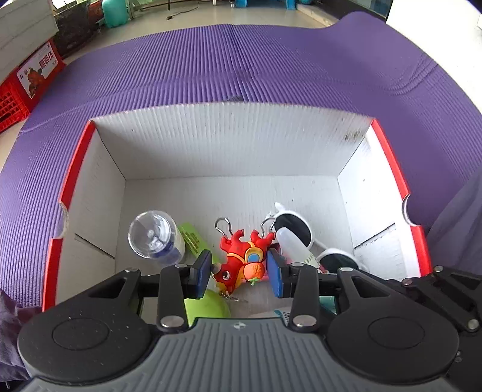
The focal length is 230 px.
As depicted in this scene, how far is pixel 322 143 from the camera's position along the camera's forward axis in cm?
21.8

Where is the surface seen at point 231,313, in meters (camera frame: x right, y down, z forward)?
(-0.006, 0.107, 0.195)

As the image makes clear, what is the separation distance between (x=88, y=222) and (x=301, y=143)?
0.216 m

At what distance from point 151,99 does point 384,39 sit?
677 millimetres

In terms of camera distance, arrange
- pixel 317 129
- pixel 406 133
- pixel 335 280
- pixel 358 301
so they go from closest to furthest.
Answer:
pixel 358 301 < pixel 335 280 < pixel 317 129 < pixel 406 133

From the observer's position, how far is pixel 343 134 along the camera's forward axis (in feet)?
0.672

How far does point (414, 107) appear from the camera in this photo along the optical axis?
393 mm

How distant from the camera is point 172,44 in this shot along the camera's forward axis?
0.522 meters

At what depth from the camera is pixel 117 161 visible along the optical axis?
22.0cm

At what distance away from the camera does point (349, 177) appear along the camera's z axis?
243 millimetres

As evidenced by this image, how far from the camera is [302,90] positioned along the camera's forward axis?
39.4cm

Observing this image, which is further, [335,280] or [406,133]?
[406,133]

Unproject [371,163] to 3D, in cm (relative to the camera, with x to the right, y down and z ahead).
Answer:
(13.2, -3.7, 19.5)

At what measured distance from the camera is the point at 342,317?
0.058 m

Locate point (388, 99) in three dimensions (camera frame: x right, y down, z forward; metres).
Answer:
(0.358, -0.242, 0.410)

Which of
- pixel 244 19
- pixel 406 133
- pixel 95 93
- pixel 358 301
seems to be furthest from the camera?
pixel 244 19

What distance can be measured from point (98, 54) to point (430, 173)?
0.984 m

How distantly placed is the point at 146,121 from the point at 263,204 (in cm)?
15.1

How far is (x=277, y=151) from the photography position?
8.96 inches

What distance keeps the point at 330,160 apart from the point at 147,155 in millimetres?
201

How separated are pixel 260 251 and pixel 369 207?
0.138 metres

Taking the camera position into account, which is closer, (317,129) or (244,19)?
(317,129)

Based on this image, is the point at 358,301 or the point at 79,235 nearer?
the point at 358,301
